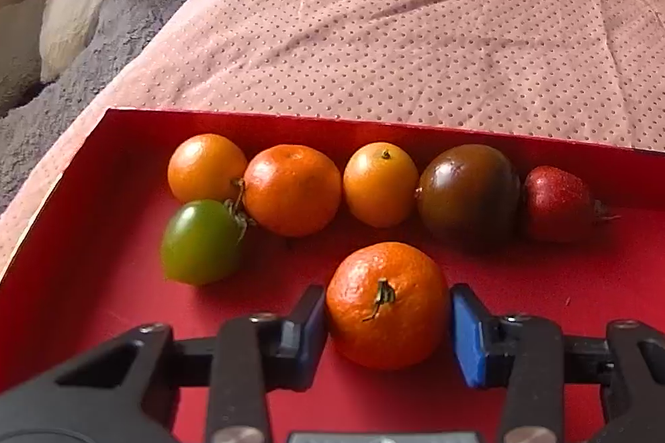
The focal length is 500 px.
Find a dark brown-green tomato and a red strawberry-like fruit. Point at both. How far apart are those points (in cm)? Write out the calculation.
Dark brown-green tomato: pixel (469, 195), depth ≈ 17.4 cm
Red strawberry-like fruit: pixel (556, 205), depth ≈ 18.1 cm
Difference in the image plane ≈ 3.5 cm
Depth difference = 18.1 - 17.4 = 0.7 cm
Straight-line distance = √(difference in the image plane² + depth difference²) = √(3.5² + 0.7²) = 3.6 cm
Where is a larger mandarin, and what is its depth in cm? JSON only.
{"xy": [292, 190], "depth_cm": 18.0}
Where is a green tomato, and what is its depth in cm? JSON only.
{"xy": [200, 242], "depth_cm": 16.7}
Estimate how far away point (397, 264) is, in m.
0.140
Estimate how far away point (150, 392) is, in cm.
7.3
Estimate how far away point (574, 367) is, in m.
0.092
